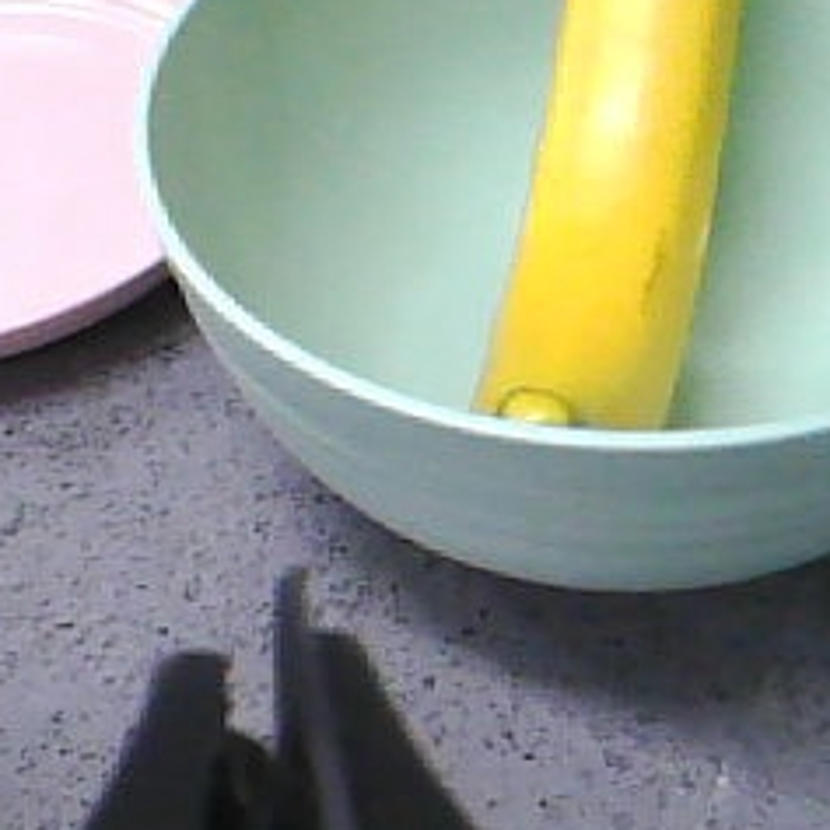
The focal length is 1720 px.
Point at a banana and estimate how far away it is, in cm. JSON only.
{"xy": [590, 327], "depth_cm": 34.6}
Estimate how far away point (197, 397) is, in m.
0.427
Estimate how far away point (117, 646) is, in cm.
37.6
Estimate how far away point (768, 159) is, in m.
0.423
